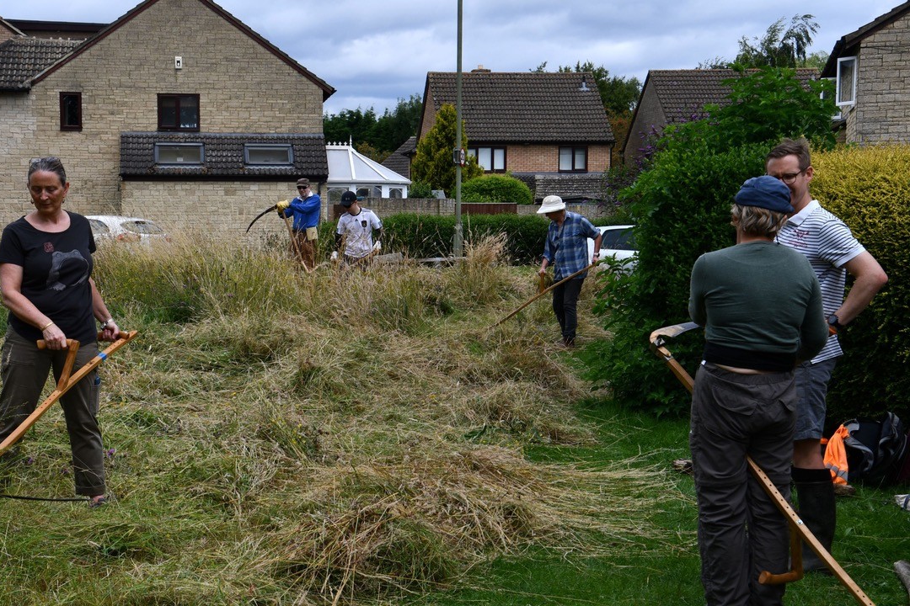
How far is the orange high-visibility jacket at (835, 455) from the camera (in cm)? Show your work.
Edge pixels: (839, 425), (838, 484)
Physical size ≈ 35.0 cm
Size in the image = √((839 − 838)² + (484 − 425)²) = 59 px
Focal length ≈ 950 px
Distance = focal length × physical size / size in the image = 950 × 35.0 / 59 = 563.6 cm
